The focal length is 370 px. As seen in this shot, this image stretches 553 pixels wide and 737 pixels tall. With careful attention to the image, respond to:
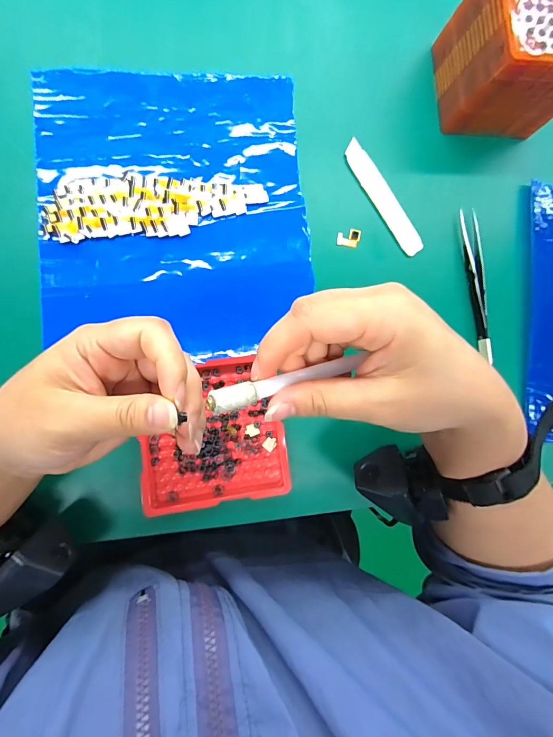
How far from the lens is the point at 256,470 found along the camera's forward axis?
10.45 inches

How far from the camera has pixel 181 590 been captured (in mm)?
231

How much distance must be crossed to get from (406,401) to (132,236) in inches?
8.79

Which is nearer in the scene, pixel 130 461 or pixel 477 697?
pixel 477 697

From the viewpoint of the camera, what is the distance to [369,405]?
0.165 m

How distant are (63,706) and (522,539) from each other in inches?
10.41

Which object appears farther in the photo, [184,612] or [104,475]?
[104,475]

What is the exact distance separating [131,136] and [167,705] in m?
0.356

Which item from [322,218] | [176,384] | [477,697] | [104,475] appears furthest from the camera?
[322,218]

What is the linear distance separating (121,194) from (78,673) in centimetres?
29.3

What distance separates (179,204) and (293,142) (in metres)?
0.107

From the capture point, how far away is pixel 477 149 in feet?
1.044

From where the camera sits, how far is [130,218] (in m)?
0.263

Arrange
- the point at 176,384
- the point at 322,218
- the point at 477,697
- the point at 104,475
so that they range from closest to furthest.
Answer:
the point at 176,384 → the point at 477,697 → the point at 104,475 → the point at 322,218

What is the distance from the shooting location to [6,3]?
264mm

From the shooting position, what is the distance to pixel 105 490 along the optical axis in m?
0.251

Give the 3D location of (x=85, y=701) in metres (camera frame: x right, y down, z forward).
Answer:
(-0.092, 0.160, 0.182)

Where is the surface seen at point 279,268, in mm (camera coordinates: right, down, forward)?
(2, -78, 281)

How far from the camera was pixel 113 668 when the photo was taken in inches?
7.73

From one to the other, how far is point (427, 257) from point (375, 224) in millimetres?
50

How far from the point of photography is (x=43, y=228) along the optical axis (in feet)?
0.836

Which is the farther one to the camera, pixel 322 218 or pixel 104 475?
pixel 322 218

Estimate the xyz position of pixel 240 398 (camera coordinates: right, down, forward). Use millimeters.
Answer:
(-16, 13, 161)
